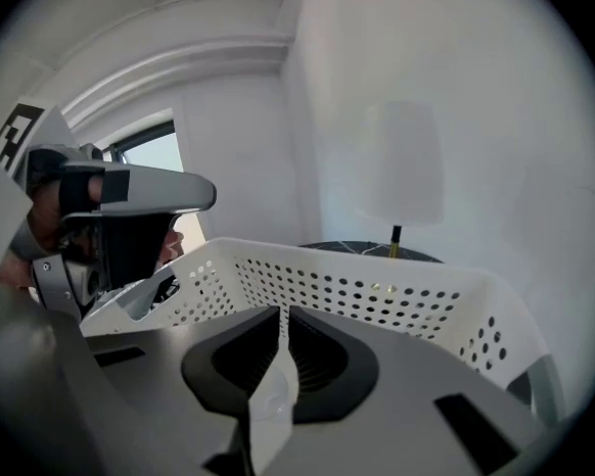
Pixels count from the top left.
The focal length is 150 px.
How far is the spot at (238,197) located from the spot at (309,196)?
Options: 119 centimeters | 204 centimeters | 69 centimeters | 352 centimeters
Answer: 69 centimeters
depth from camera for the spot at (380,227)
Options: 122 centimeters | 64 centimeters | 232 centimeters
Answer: 64 centimeters
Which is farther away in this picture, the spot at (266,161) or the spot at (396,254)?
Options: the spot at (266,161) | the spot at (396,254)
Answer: the spot at (266,161)
